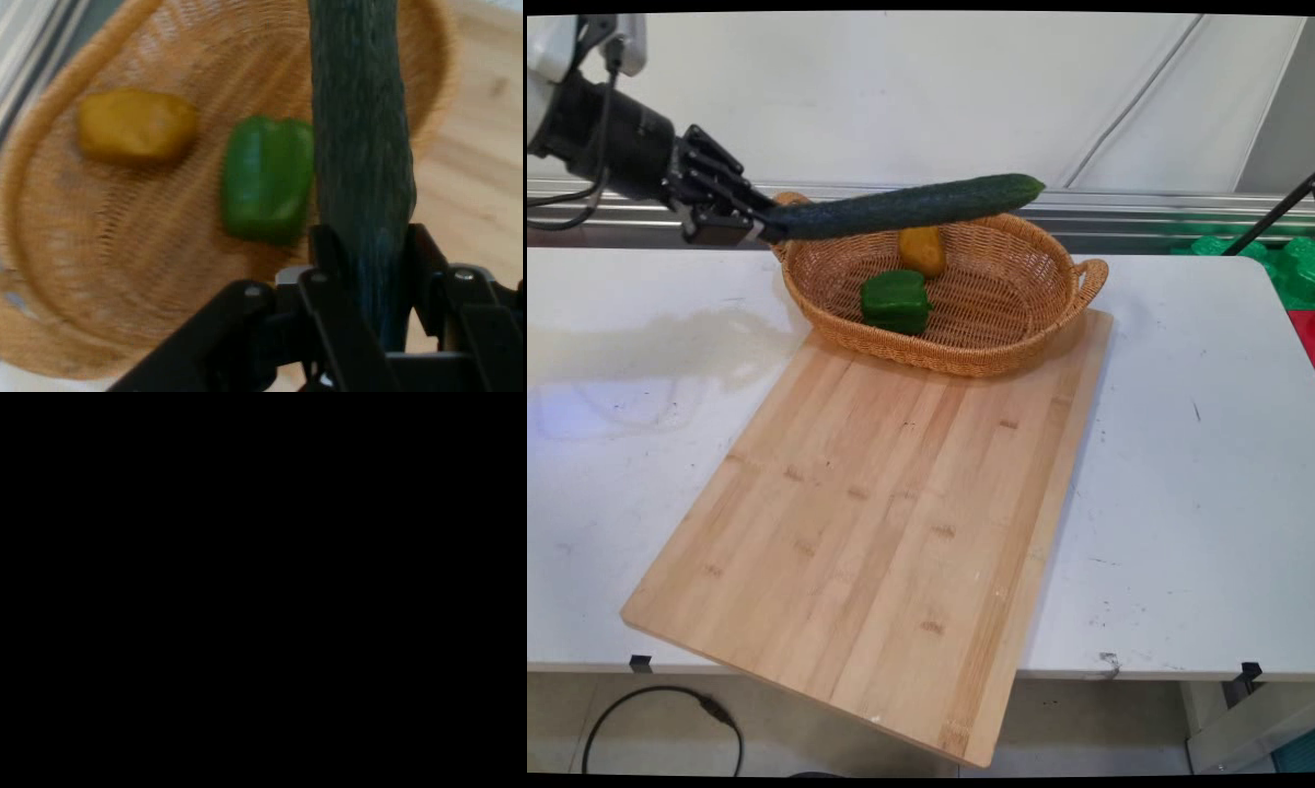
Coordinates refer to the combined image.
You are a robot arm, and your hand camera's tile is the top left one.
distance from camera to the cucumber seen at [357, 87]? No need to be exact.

17 cm.

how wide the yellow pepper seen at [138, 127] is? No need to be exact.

6 cm.

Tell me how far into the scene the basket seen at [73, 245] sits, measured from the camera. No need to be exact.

44 cm.

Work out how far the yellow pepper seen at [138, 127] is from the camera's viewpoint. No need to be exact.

43 cm.

